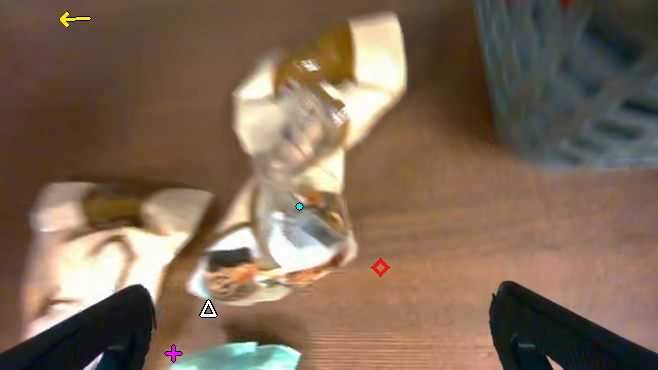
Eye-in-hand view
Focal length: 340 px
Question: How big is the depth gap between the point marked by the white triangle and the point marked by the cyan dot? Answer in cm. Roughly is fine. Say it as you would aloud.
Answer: four centimetres

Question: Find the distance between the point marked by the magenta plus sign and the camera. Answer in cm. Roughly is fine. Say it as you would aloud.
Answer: twenty-five centimetres

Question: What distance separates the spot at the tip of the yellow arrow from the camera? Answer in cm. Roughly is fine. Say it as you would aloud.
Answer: thirty-seven centimetres

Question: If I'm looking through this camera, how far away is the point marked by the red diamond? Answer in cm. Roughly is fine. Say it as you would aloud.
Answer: twenty-four centimetres

